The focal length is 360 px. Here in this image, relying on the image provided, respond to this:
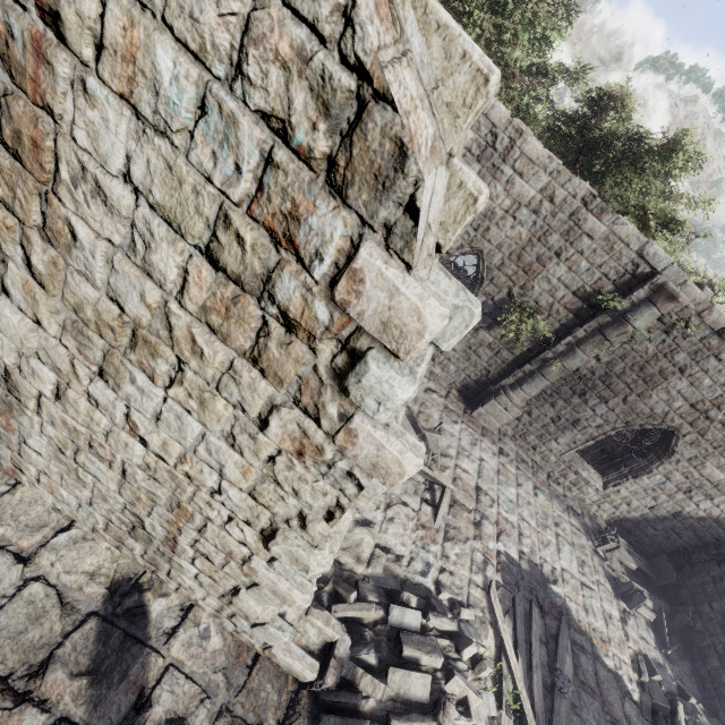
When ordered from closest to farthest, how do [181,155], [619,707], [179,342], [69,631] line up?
[181,155], [179,342], [69,631], [619,707]

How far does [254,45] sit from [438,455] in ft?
31.5

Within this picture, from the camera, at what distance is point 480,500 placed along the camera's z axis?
10156mm

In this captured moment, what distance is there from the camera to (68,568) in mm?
4609

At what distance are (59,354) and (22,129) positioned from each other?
168cm

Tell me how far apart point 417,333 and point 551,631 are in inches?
411

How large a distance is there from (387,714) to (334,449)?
203 inches

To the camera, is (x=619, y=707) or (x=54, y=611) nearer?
(x=54, y=611)

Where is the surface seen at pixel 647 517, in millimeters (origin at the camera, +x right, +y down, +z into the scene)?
(10297, 5589, 13102)

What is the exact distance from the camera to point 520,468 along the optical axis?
1253cm

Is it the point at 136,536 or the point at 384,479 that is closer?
the point at 384,479

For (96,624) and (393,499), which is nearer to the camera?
(96,624)

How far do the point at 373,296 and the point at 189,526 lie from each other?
3.49 meters

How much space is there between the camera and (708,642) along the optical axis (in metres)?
11.4

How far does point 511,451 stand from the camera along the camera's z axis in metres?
12.9

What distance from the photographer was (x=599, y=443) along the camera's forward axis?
18594 millimetres

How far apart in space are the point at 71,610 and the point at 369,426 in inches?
194

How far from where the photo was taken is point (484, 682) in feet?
22.2

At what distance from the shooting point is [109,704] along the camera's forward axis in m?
4.13

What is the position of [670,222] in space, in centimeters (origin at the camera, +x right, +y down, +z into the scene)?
(886, -403, 1044)

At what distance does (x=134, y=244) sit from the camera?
2279mm

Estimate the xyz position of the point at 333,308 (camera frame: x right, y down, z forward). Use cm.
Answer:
(-16, -30, 200)

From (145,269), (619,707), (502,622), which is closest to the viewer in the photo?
(145,269)
